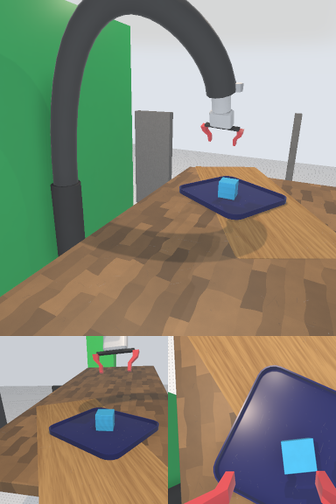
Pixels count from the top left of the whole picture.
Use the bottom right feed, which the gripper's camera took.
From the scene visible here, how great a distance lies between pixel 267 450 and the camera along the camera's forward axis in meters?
0.295

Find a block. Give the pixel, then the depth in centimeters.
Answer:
(298,456), 23.7 centimeters

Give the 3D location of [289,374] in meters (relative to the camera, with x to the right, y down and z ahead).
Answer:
(0.069, -0.084, 0.299)

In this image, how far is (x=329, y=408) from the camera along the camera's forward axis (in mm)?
279

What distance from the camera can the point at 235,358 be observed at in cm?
32.6

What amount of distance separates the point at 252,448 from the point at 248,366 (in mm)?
156

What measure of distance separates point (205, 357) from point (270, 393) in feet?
0.487

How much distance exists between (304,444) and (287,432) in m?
0.058

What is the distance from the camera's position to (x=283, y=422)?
0.962 ft

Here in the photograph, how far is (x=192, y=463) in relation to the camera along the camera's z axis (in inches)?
12.77

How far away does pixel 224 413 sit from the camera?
321 mm

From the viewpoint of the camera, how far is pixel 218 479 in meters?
0.298

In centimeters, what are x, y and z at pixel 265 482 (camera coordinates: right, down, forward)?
(2.4, 11.0, 29.1)

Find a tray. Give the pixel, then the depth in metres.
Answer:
[299,416], 0.288 metres

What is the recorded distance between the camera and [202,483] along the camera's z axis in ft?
1.040
